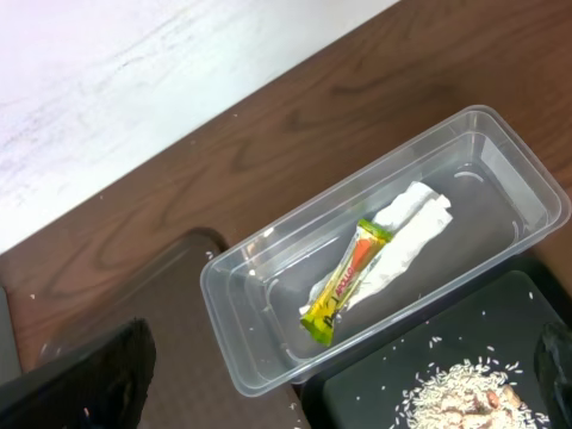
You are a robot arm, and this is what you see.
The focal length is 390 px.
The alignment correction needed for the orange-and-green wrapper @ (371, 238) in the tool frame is 1.3 in right and 5.1 in down.
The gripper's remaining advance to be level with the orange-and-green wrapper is 11.9 in.
